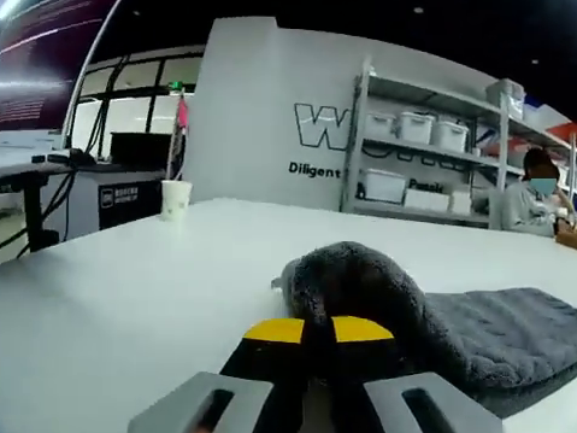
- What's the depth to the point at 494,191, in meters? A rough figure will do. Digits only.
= 1.2
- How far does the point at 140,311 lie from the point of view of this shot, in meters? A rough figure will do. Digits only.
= 0.2
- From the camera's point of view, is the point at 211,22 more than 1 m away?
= Yes
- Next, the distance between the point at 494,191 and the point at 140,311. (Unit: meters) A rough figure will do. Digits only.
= 1.8
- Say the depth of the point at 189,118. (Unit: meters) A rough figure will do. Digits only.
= 2.4
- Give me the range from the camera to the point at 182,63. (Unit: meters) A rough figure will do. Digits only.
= 2.8
